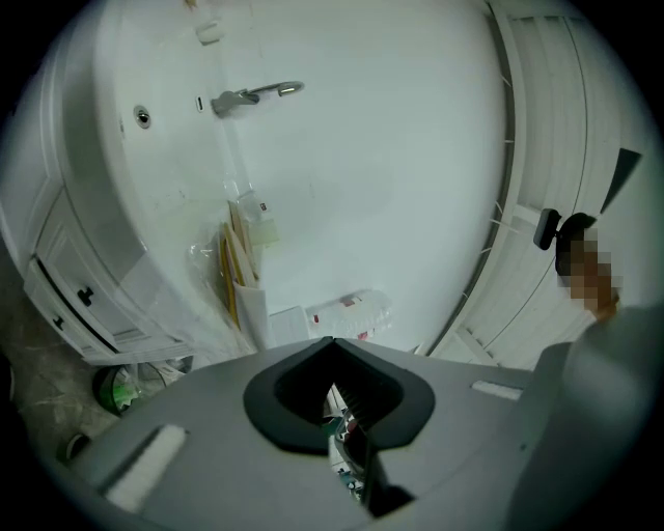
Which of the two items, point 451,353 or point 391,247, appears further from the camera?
point 451,353

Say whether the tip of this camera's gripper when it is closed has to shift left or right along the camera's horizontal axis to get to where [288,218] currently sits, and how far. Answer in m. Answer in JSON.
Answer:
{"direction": "left", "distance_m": 0.174}

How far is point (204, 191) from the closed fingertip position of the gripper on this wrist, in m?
0.474

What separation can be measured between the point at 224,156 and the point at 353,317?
0.843m

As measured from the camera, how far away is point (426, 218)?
79.3 centimetres

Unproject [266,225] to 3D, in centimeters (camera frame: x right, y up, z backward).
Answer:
(-20.6, 12.0, -46.1)

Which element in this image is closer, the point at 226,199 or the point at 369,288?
the point at 226,199

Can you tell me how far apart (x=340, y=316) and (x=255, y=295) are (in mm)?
639

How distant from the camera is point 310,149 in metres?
0.468

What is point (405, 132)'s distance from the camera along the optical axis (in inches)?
19.99

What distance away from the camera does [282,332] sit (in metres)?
0.716

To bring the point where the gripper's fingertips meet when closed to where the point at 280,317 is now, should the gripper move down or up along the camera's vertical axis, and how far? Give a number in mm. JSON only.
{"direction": "down", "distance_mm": 237}

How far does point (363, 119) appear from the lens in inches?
17.66

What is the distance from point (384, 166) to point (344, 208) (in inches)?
9.77

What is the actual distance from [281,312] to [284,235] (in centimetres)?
44.4

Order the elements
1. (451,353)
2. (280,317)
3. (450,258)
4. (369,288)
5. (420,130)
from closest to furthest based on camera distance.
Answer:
(420,130), (280,317), (369,288), (450,258), (451,353)

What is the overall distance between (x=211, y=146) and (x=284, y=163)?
0.238 meters

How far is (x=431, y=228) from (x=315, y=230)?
0.704 m

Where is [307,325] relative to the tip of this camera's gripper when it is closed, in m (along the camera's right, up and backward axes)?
(-0.128, -0.249, -0.628)

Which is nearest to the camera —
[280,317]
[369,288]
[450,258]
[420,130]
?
[420,130]

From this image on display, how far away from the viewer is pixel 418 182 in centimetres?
65.7

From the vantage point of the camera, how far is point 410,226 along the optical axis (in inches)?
31.08

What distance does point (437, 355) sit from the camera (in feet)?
7.975

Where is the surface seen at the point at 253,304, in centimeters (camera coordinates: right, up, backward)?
(-10.8, -5.6, -19.9)

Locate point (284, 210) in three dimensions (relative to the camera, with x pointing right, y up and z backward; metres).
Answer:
(-0.177, 0.203, -0.557)

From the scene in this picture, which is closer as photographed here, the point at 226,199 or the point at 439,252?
the point at 226,199

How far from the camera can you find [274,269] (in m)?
0.679
